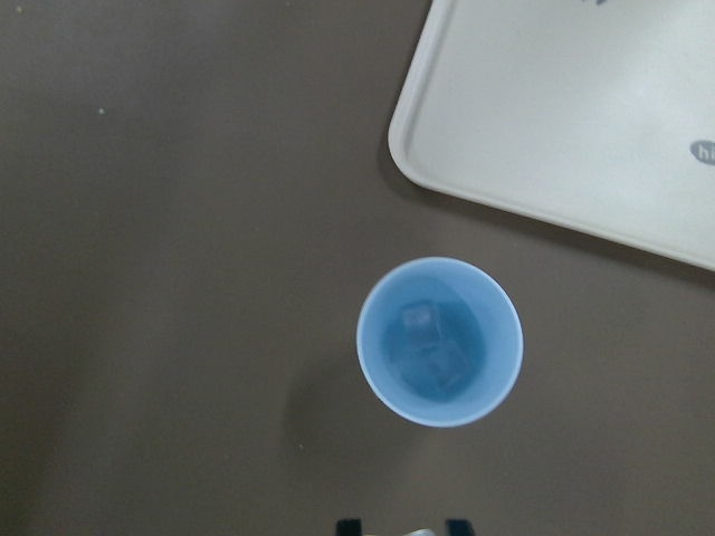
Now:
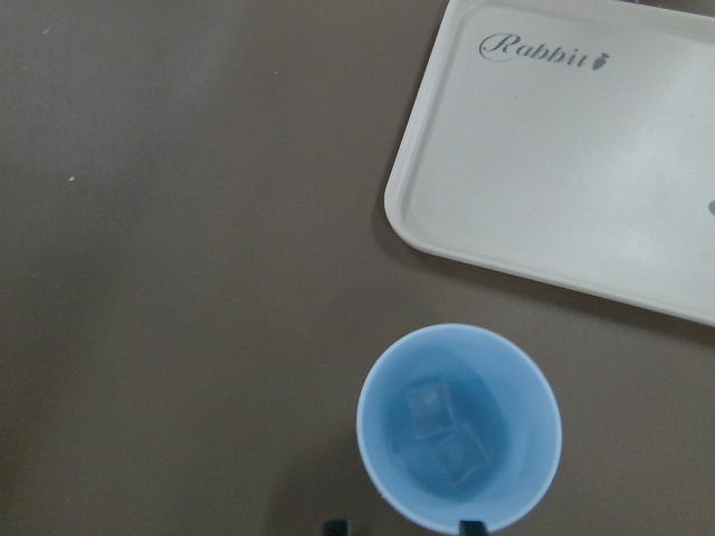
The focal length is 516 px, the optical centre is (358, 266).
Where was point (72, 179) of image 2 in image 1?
[101, 111]
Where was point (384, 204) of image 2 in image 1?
[388, 141]
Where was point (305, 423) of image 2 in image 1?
[316, 335]
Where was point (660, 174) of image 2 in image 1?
[650, 116]
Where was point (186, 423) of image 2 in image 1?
[214, 333]
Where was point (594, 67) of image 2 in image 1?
[598, 3]
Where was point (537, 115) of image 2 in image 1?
[539, 54]
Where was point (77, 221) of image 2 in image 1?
[108, 152]
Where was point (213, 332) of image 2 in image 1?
[235, 256]
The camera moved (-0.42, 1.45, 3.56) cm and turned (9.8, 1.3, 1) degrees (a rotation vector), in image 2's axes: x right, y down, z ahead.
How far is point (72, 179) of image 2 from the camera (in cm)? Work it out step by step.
Match in image 1: (101, 111)
Lens distortion: small
Without the rotation = (101, 111) rotated by (-9.8, -1.3, -1) degrees = (94, 207)
Parallax in y = 207 - 179 = 28 px
Pixels from centre = 207 - 266 = -59 px
Depth = (focal length × move down - pixels from centre × move ahead) / parallax = (516 × 1.45 - (-59) × 3.56) / 28 = (748.2 - (-210.04)) / 28 = 958.24 / 28 = 34.2 cm
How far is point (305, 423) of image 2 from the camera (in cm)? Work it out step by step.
Match in image 1: (316, 335)
Lens distortion: small
Without the rotation = (316, 335) rotated by (-9.8, -1.3, -1) degrees = (304, 429)
Parallax in y = 429 - 423 = 6 px, too small to triangulate
Depth ≈ 27.8 cm
